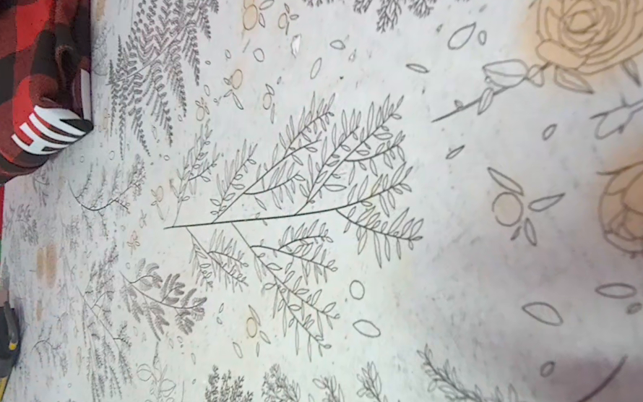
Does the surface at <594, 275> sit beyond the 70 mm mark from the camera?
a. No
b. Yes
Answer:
b
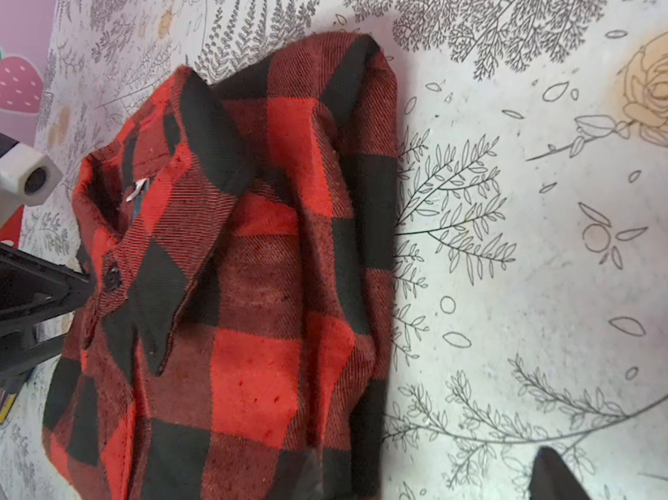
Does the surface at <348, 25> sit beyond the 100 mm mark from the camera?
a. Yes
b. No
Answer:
a
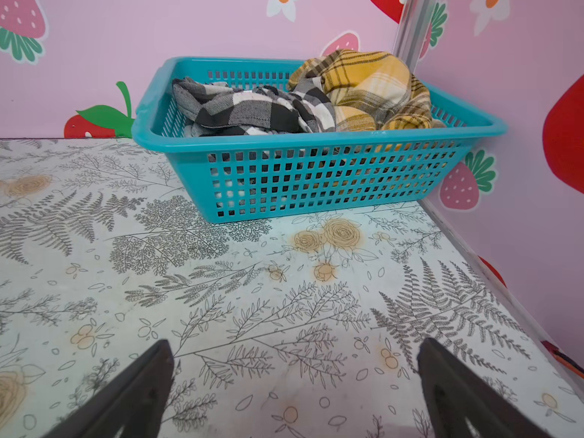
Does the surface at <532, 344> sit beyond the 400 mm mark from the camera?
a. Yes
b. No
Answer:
b
